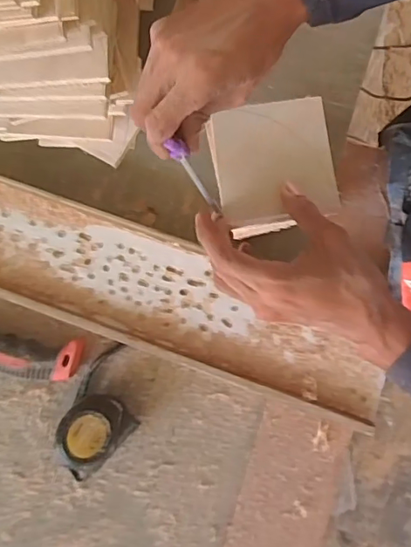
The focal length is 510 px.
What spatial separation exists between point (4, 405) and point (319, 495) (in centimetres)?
32.1

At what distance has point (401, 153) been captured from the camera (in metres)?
0.488

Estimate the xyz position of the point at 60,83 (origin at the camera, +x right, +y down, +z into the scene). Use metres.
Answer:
(-0.112, -0.150, 0.381)

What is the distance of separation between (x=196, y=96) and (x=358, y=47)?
317 mm

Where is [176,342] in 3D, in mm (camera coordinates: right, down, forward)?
(-26, 58, 540)

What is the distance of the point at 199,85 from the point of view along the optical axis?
11.95 inches

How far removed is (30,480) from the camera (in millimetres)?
575

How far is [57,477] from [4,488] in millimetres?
50

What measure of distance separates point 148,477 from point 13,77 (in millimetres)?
397

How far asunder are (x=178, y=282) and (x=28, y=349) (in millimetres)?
159

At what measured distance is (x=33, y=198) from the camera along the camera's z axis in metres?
0.546

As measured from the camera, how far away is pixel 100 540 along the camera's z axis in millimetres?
570

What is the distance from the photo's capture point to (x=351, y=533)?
51.74 inches

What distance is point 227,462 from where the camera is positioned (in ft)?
1.828

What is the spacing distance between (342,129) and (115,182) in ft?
0.840

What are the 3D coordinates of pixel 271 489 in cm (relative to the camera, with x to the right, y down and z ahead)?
(6.8, 19.5, 55.6)

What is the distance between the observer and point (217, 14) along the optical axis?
31.2cm

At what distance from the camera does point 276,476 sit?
1.821ft
